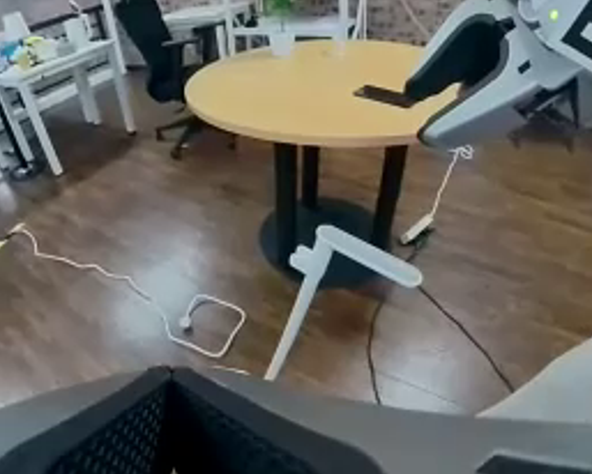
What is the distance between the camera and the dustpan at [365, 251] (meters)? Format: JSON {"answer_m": 0.406}
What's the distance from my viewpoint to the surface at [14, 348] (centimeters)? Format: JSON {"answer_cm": 101.9}
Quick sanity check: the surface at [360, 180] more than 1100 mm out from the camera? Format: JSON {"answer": true}
